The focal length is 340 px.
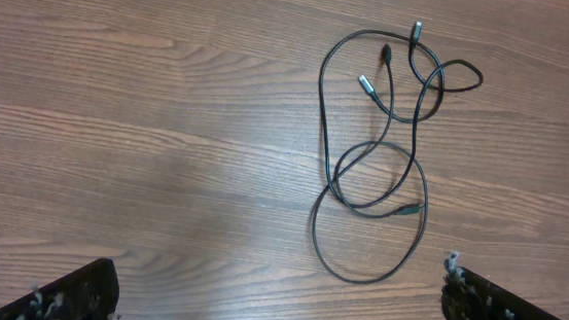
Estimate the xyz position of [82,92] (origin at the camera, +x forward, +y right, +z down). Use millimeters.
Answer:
(434, -263, -88)

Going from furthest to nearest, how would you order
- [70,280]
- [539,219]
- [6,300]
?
[539,219], [6,300], [70,280]

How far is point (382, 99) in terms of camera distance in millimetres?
500

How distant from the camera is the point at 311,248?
1.542ft

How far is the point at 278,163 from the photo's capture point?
469 mm

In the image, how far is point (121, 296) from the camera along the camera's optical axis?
42.8cm

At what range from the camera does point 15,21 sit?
16.80 inches

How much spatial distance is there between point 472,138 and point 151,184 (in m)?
0.480

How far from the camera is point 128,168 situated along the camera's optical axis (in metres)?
0.437

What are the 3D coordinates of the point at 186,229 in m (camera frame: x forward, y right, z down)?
(0.445, -0.130, 0.093)

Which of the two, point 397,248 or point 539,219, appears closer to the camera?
point 397,248

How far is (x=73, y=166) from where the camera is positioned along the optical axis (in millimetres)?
427

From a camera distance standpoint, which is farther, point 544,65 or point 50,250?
point 544,65

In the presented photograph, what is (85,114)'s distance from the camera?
0.433 meters

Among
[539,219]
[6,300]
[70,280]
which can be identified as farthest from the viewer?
[539,219]

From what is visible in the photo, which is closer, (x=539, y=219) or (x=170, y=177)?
(x=170, y=177)

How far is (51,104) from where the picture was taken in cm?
42.7

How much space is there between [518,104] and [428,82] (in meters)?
0.163

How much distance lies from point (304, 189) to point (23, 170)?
362 mm

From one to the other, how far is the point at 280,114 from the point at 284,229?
162mm

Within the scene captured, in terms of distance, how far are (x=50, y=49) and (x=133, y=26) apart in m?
0.108

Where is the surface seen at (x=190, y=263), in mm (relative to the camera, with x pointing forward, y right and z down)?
(444, -124, 138)

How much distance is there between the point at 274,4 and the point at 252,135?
19.3 centimetres
